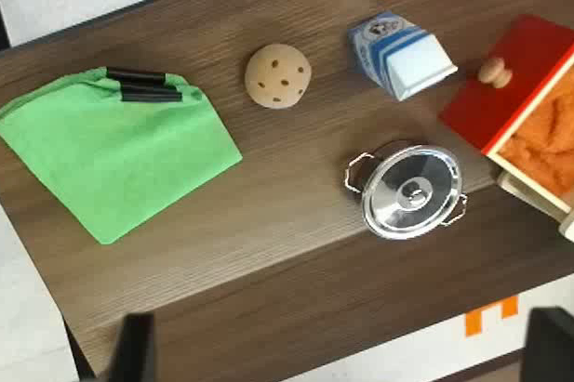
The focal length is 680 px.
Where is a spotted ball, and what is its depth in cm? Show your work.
Location: (279, 75)
Endpoints: (244, 68), (309, 84)
Size in the image = √((309 - 244)² + (84 - 68)²) = 67 px
Actual size ≈ 5.1 cm
Depth = focal length × actual size / size in the image = 680 × 5.1 / 67 = 51.8 cm
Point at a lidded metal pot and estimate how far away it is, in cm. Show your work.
Location: (413, 195)
Endpoints: (360, 205), (460, 169)
Size in the image = √((460 - 360)² + (205 - 169)²) = 106 px
Actual size ≈ 9.4 cm
Depth = focal length × actual size / size in the image = 680 × 9.4 / 106 = 60.3 cm
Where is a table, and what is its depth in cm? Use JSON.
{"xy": [265, 287], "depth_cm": 69.1}
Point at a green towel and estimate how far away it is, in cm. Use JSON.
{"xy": [116, 158], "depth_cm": 57.8}
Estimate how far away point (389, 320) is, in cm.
74.8
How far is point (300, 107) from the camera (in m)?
0.593
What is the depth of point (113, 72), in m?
0.540
